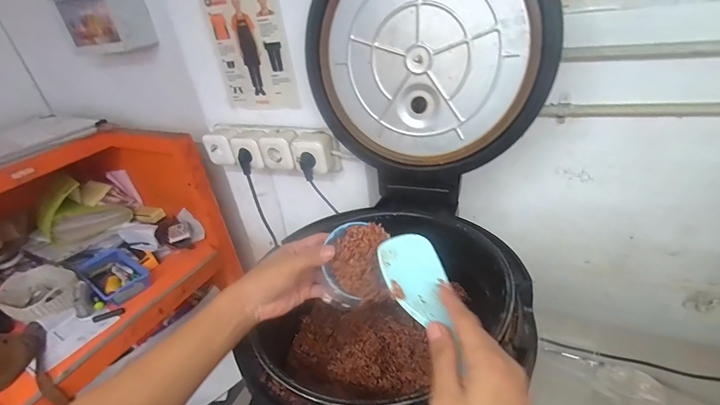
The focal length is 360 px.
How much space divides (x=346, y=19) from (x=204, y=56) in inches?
16.59

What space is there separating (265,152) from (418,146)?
1.215ft

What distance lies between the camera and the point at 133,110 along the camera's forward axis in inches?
60.80

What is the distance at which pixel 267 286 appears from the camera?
1.367 feet

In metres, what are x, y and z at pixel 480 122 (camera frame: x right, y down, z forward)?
(0.206, -0.138, 0.614)

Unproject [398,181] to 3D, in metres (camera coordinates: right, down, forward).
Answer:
(0.075, -0.041, 0.704)

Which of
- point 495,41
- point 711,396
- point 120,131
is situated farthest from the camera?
point 120,131

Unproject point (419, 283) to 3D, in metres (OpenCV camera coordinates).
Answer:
(0.059, 0.080, 0.356)

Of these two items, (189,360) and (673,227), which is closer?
(189,360)

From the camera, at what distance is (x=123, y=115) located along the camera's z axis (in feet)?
5.102

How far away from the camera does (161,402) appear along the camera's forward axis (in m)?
0.343

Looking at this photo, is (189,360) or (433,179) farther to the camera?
(433,179)

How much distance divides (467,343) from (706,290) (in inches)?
34.30

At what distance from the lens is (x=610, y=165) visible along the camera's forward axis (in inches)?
29.50

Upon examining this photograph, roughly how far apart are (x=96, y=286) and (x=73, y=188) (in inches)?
14.33

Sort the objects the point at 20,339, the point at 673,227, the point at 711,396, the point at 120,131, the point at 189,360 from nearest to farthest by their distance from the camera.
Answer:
1. the point at 189,360
2. the point at 711,396
3. the point at 673,227
4. the point at 20,339
5. the point at 120,131

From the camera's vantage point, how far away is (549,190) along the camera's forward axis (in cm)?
82.8

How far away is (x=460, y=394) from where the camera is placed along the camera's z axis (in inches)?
10.62

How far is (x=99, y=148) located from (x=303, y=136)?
0.842m

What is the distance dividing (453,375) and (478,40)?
1.641ft

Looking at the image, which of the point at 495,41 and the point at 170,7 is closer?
the point at 495,41

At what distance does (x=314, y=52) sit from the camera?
0.669 metres

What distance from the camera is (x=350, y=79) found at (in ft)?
2.198
